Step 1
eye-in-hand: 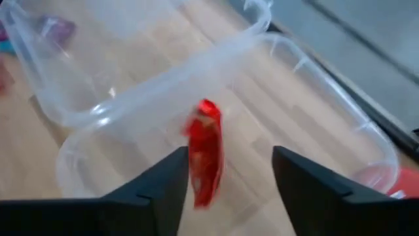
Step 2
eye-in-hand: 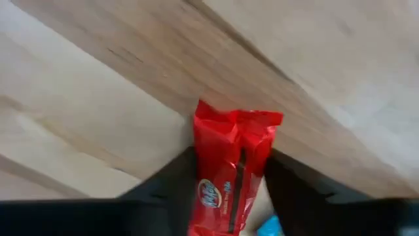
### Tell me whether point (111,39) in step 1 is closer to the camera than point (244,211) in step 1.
no

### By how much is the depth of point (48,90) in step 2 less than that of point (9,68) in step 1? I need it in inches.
10.6

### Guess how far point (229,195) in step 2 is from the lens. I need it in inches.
3.6

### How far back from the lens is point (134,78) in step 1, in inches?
14.6

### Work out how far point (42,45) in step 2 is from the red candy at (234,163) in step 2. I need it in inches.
3.4

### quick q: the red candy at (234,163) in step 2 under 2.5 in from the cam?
no

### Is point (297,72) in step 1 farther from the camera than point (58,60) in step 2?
yes

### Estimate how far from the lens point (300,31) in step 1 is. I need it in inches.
64.8

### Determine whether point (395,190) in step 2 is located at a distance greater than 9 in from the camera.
no

